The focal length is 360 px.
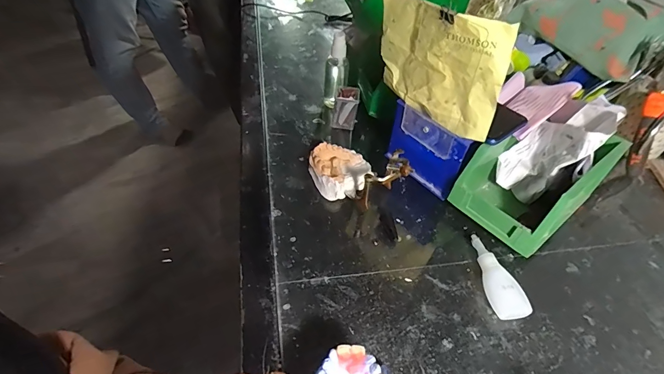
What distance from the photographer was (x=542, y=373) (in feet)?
1.00

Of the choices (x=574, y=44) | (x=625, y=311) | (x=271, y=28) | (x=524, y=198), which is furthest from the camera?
(x=271, y=28)

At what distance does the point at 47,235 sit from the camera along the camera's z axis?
1290 millimetres

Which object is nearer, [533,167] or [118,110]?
[533,167]

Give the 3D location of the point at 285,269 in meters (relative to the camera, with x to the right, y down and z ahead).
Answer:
(-0.046, 0.082, 0.360)

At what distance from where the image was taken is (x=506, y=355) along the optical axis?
0.31 meters

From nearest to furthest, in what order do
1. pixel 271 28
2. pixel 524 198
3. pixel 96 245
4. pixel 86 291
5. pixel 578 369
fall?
pixel 578 369 → pixel 524 198 → pixel 271 28 → pixel 86 291 → pixel 96 245

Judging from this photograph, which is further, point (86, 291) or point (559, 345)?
point (86, 291)

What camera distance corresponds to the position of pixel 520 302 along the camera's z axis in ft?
1.09

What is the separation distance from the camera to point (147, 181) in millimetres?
1542

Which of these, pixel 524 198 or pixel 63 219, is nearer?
pixel 524 198

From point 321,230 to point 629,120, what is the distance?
0.46 metres

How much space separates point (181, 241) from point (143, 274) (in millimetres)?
170

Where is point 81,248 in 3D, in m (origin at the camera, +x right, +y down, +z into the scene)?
(-0.883, 0.217, 1.285)

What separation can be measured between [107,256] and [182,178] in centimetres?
44.0

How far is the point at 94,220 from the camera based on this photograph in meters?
1.40

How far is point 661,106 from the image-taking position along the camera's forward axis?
44.3 cm

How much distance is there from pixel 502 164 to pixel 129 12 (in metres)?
1.35

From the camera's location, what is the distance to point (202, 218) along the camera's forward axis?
1.42 metres

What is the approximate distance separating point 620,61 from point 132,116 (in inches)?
74.23

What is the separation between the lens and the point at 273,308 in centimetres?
33.0

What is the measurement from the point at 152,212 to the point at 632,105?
1458 mm

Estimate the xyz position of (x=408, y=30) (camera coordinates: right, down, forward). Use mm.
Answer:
(78, -159, 369)
